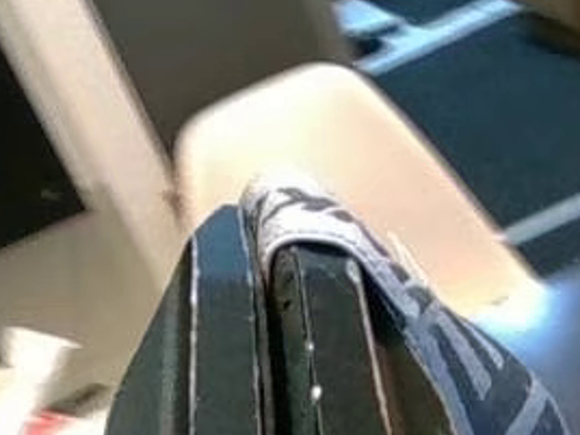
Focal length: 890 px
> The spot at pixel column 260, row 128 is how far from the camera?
I'd estimate 106.1 centimetres.
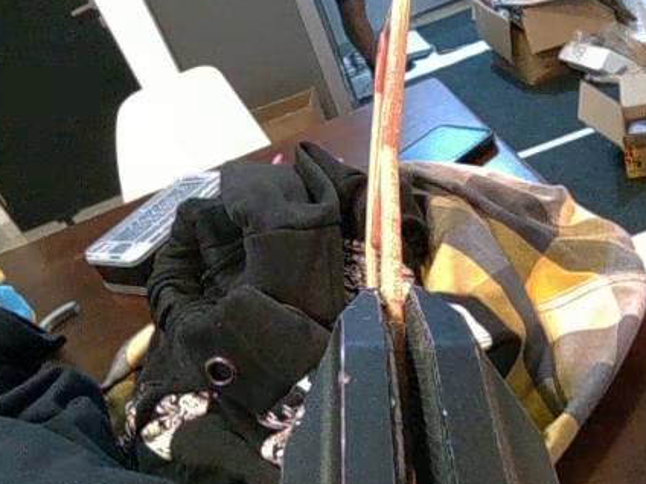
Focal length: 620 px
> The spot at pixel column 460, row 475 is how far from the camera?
I'd estimate 6.7 centimetres.
